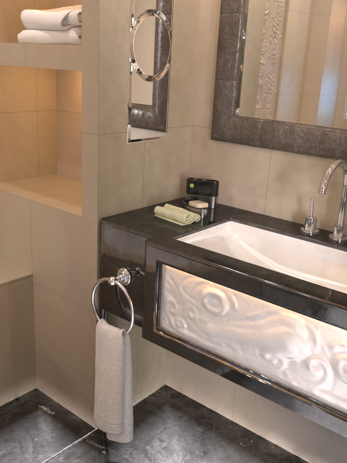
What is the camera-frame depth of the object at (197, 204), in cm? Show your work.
Edge pixels: (188, 203), (208, 205)
Actual span across the view ≈ 7.3 cm
Apparent span = sqrt((208 - 188)^2 + (205 - 203)^2) = 20 px
Focal length ≈ 530 px
Depth = focal length * actual span / apparent span = 530 * 7.3 / 20 = 193.4 cm
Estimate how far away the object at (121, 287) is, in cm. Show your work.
Edge pixels: (120, 269), (126, 333)
Actual span across the view ≈ 21.7 cm
Apparent span = sqrt((126 - 120)^2 + (333 - 269)^2) = 64 px
Depth = focal length * actual span / apparent span = 530 * 21.7 / 64 = 179.7 cm
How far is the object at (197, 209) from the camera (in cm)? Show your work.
Edge pixels: (182, 200), (207, 214)
Actual span across the view ≈ 10.2 cm
Apparent span = sqrt((207 - 182)^2 + (214 - 200)^2) = 29 px
Depth = focal length * actual span / apparent span = 530 * 10.2 / 29 = 186.4 cm
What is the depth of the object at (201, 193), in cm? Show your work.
Edge pixels: (185, 193), (218, 193)
Actual span across the view ≈ 12.1 cm
Apparent span = 218 - 185 = 33 px
Depth = focal length * actual span / apparent span = 530 * 12.1 / 33 = 194.3 cm
